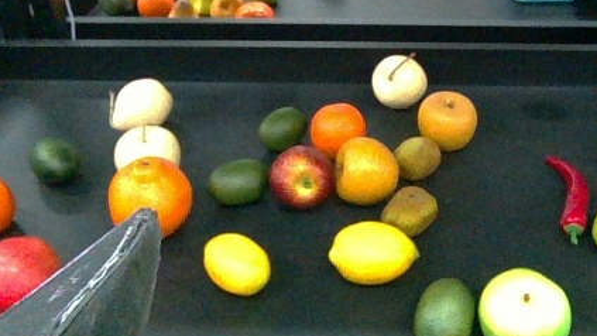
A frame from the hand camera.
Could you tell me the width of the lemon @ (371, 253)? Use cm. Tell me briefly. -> Probably around 7.7 centimeters.
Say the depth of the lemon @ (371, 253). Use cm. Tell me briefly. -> 60.5 centimeters or so.
